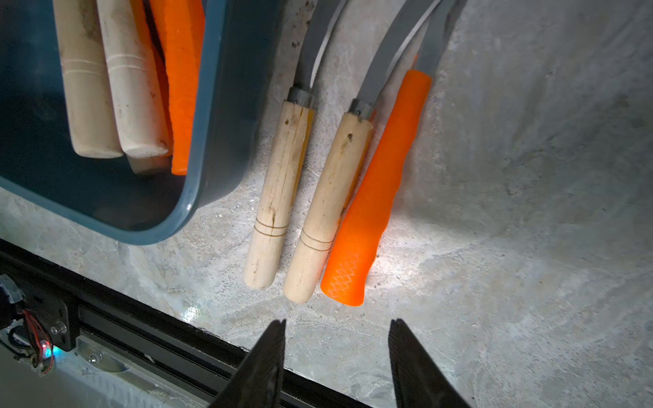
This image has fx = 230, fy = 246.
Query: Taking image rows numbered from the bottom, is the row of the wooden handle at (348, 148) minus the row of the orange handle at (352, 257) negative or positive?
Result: positive
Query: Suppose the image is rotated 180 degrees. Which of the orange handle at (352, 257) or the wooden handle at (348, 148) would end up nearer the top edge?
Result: the orange handle
